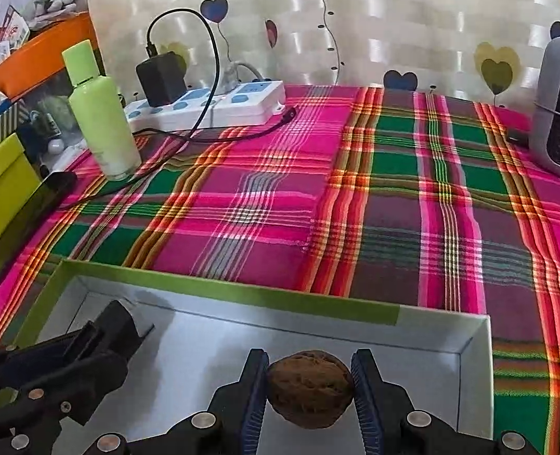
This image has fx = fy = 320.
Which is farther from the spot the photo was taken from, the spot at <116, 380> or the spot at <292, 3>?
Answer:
the spot at <292, 3>
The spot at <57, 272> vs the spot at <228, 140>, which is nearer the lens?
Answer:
the spot at <57, 272>
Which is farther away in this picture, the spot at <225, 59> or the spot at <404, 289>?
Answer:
the spot at <225, 59>
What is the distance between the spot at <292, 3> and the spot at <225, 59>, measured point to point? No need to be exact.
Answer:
6 inches
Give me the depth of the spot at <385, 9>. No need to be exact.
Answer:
12 inches
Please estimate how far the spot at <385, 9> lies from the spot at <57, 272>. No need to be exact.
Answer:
17 inches
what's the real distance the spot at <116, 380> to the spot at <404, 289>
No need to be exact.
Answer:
6 inches
